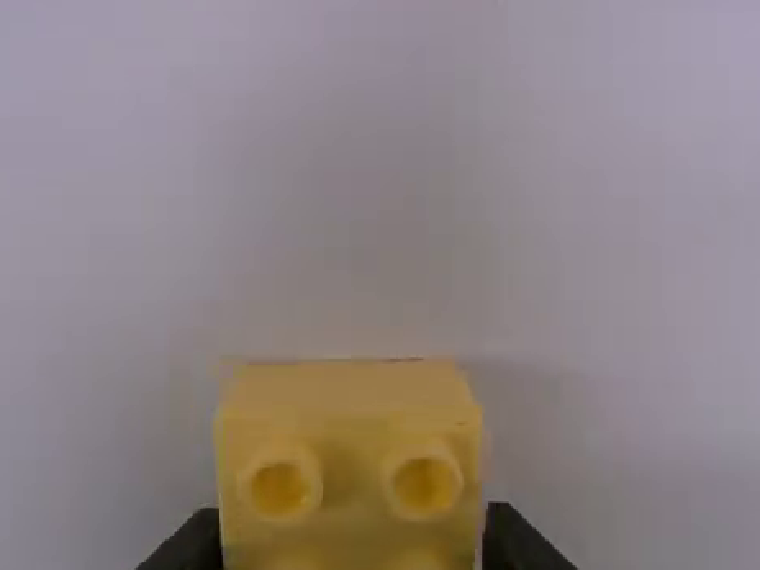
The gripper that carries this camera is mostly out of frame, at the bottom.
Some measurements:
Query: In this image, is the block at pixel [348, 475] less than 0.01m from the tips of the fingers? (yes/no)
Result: No
